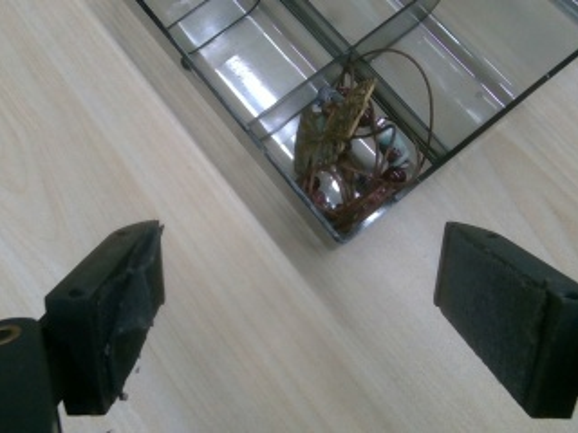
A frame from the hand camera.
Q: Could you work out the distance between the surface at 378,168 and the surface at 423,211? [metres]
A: 0.036 metres.
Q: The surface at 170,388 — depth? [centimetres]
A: 16.3 centimetres.
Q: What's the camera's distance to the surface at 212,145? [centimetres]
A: 18.4 centimetres.
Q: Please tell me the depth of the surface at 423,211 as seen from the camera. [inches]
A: 7.1 inches.
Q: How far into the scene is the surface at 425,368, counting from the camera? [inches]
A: 6.6 inches.
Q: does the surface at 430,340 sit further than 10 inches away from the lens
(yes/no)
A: No.
